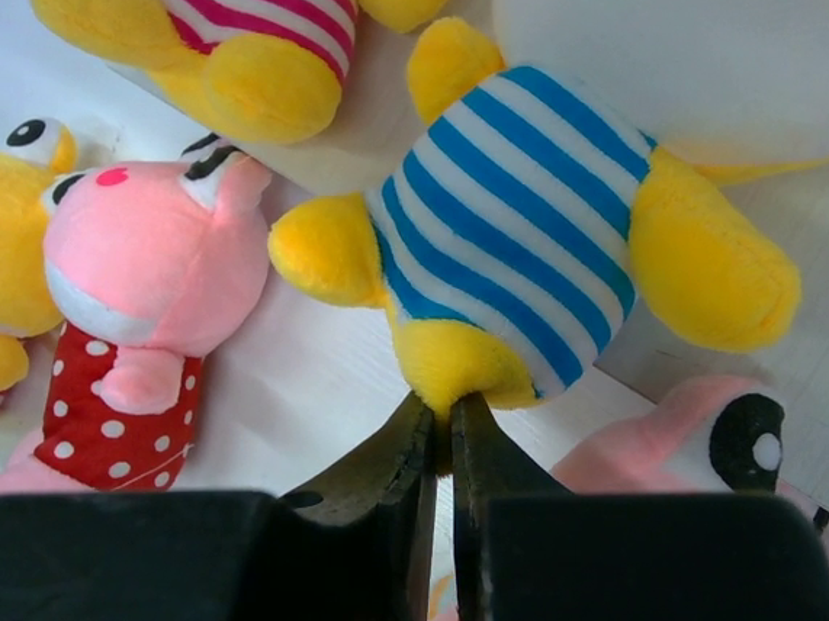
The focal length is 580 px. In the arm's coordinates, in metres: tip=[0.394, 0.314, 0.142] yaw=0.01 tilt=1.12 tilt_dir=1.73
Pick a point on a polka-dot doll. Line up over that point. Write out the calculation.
Polka-dot doll: at (156, 254)
Where the gripper would land: (536, 413)
Error right in the image: about -0.135 m
Error up in the image: about 0.063 m
Image right, in the arm's axes = (cos(yaw), sin(yaw)) = (cos(0.01), sin(0.01)) = (1.000, 0.010)
Image up, in the arm's axes = (-sin(yaw), cos(yaw)) = (-0.010, 1.000)
Move = error right * image right + error up * image up = -0.135 * (1.000, 0.010) + 0.063 * (-0.010, 1.000) = (-0.136, 0.062) m
New position = tip + move = (0.394, 0.314) + (-0.136, 0.062) = (0.258, 0.376) m
Distance to move = sqrt((-0.136)^2 + 0.062^2) = 0.149 m
Lined up to begin with (within 0.02 m)? 0.149 >= 0.02, so no
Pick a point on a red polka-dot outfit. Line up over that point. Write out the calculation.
Red polka-dot outfit: at (111, 450)
Where the gripper would land: (536, 413)
Error right in the image: about -0.177 m
Error up in the image: about -0.014 m
Image right, in the arm's axes = (cos(yaw), sin(yaw)) = (cos(0.01), sin(0.01)) = (1.000, 0.010)
Image up, in the arm's axes = (-sin(yaw), cos(yaw)) = (-0.010, 1.000)
Move = error right * image right + error up * image up = -0.177 * (1.000, 0.010) + (-0.014) * (-0.010, 1.000) = (-0.177, -0.016) m
New position = tip + move = (0.394, 0.314) + (-0.177, -0.016) = (0.217, 0.298) m
Distance to move = sqrt((-0.177)^2 + (-0.016)^2) = 0.178 m
Lined up to begin with (within 0.02 m)? 0.178 >= 0.02, so no
